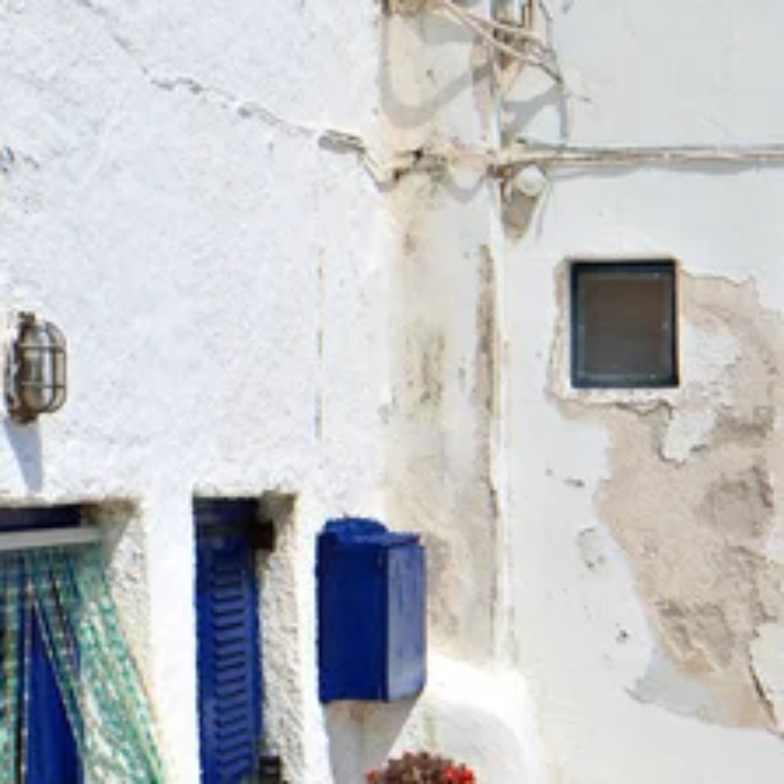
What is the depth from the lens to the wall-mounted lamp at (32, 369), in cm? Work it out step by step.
Edge pixels: (29, 312), (29, 424)
Actual span across the view ≈ 24.7 cm
Apparent span = 424 - 312 = 112 px
Focal length ≈ 1640 px
Depth = focal length · actual span / apparent span = 1640 · 24.7 / 112 = 361.7 cm
